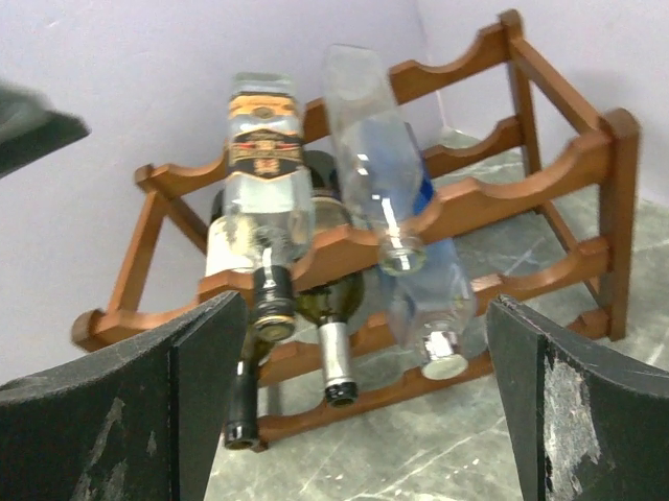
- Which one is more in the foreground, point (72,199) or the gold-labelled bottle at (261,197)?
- The gold-labelled bottle at (261,197).
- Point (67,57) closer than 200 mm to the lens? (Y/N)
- N.
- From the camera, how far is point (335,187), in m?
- 0.496 m.
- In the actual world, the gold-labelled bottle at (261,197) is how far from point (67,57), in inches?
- 12.3 in.
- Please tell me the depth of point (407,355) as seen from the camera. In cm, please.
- 53.7 cm.
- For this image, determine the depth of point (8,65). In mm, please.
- 478 mm.
